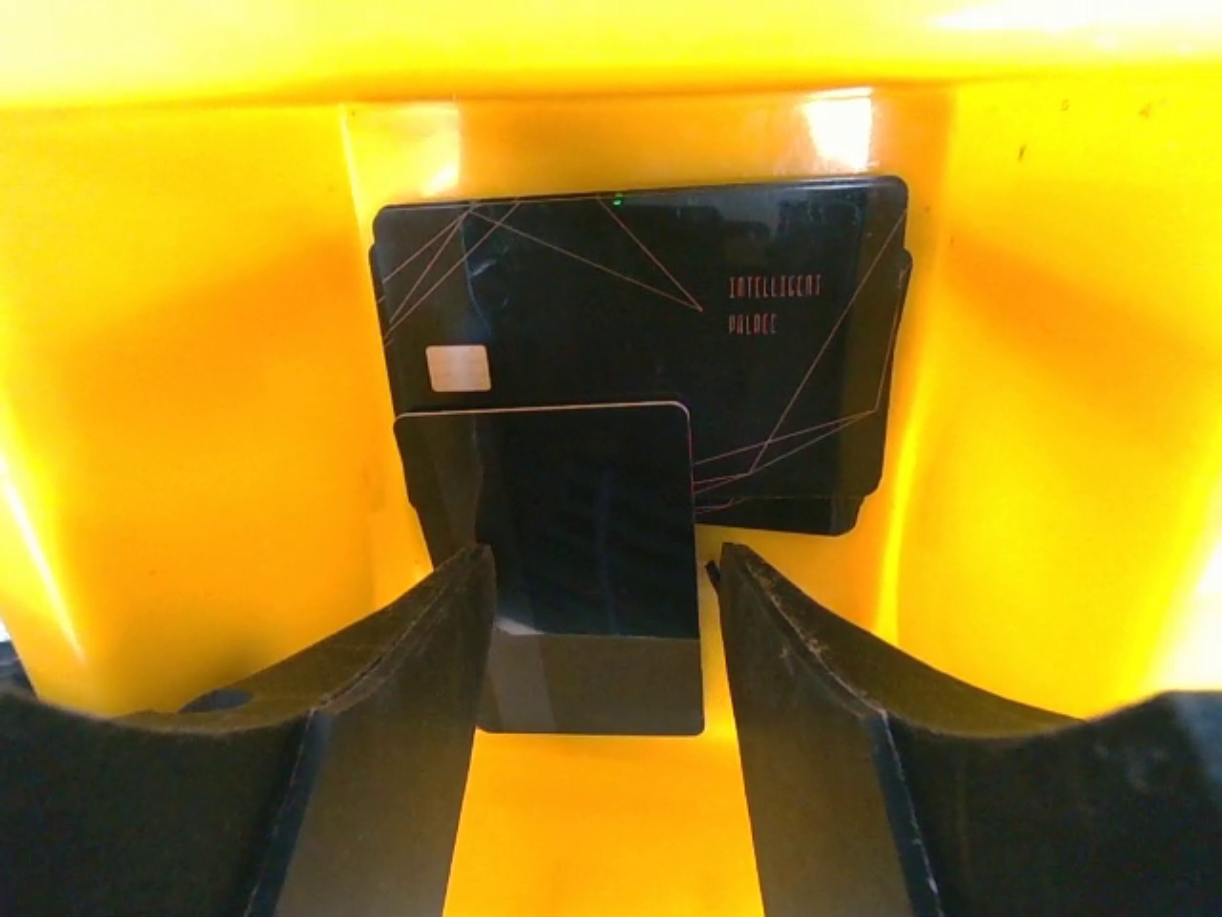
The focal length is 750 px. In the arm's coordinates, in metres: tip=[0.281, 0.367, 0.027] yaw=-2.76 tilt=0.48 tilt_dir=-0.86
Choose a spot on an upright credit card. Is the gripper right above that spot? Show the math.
Upright credit card: pixel (583, 497)
Where the gripper would land: (606, 559)
Gap right in the picture: about -0.004 m
Gap up in the picture: about 0.014 m
Picture right, in the arm's axes = (cos(yaw), sin(yaw)) = (cos(-2.76), sin(-2.76)) = (-0.928, -0.372)
Picture up, in the arm's axes = (-sin(yaw), cos(yaw)) = (0.372, -0.928)
Move = gap right * picture right + gap up * picture up = -0.004 * (-0.928, -0.372) + 0.014 * (0.372, -0.928) = (0.009, -0.012) m
New position = tip + move = (0.281, 0.367) + (0.009, -0.012) = (0.290, 0.355) m
Length of the move = sqrt(0.009^2 + (-0.012)^2) = 0.015 m
Lined up (within 0.02 m)? 0.015 < 0.02, so yes
